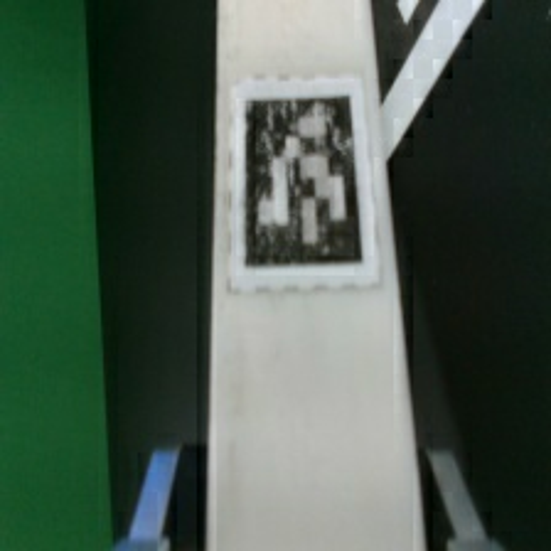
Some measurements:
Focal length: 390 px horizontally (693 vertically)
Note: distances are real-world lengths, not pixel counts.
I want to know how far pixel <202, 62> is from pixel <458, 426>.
19.3cm
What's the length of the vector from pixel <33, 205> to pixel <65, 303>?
7.2cm
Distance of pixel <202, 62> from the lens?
24.2cm
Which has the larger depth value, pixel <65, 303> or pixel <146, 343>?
Pixel <65, 303>
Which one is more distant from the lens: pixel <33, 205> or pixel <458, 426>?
Pixel <33, 205>
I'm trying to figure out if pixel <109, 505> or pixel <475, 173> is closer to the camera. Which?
Pixel <475, 173>
